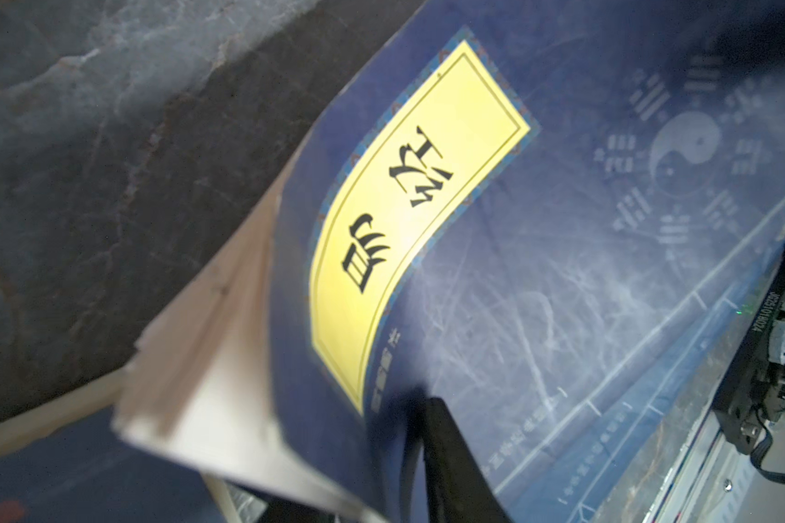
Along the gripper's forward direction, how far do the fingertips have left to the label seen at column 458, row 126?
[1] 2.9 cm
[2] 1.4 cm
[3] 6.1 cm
1
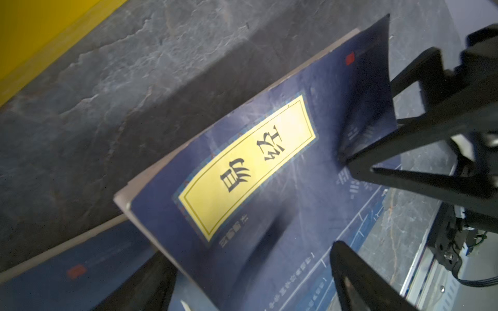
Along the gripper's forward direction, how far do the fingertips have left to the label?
1.9 cm.
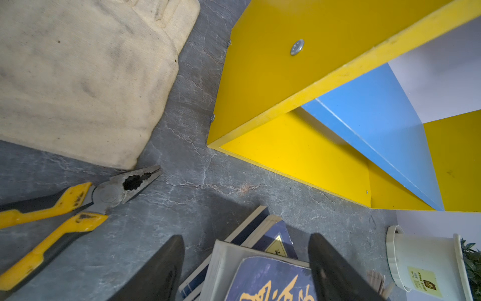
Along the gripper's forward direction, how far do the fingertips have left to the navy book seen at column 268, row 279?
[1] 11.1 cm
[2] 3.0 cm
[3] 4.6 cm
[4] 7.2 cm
2
